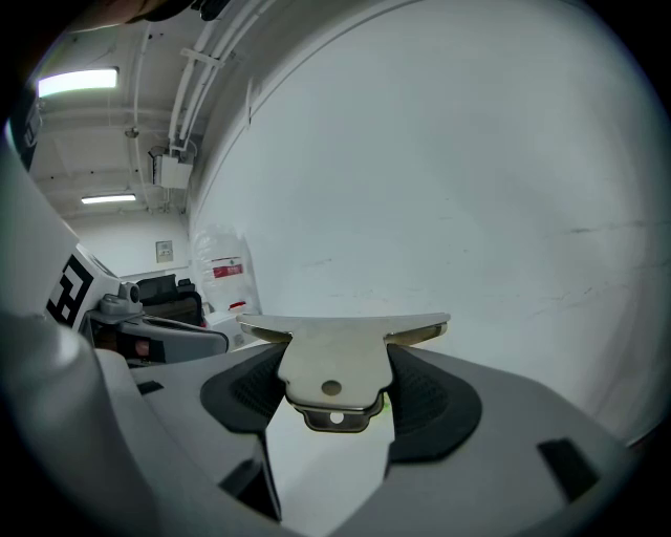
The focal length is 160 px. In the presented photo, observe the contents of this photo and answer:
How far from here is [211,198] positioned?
149.0 centimetres

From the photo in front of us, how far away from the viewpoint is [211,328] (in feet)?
2.193

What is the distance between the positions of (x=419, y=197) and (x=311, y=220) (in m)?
0.355

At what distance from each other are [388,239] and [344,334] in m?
0.342

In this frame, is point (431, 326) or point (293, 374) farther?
point (431, 326)

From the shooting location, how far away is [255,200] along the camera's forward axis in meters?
0.796

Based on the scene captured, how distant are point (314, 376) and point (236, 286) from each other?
97.2cm

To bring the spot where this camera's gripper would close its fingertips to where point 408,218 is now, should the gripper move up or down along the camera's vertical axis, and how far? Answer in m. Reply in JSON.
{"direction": "up", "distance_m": 0.170}

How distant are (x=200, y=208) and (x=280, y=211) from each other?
239.9 centimetres

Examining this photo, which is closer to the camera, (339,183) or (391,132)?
(391,132)

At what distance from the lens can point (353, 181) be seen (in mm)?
427

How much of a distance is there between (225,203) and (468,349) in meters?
1.692

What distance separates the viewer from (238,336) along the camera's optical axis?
2.531ft

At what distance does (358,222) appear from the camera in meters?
0.437

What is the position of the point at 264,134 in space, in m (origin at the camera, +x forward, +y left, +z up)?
(0.707, 0.413, 0.764)

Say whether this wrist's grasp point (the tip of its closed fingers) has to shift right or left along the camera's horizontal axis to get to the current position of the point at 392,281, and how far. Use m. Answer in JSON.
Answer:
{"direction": "right", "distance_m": 0.152}

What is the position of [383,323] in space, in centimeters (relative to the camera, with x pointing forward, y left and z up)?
(9.9, -3.1, -3.7)

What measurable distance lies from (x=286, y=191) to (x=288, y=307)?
0.511 metres

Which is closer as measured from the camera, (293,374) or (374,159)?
(293,374)

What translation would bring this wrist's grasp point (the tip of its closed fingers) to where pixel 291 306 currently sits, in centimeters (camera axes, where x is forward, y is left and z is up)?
(56.8, 18.9, -12.1)

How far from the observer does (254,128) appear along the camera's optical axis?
0.785 m

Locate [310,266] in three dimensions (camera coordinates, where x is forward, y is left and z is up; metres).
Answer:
(0.572, 0.093, 0.002)

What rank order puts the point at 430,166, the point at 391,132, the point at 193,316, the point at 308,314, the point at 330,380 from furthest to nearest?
1. the point at 193,316
2. the point at 308,314
3. the point at 391,132
4. the point at 430,166
5. the point at 330,380

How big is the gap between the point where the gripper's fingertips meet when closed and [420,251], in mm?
328

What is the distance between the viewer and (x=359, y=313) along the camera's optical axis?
18.39 inches

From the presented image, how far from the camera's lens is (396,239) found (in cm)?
37.7

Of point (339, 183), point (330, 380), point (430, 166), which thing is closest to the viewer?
point (330, 380)
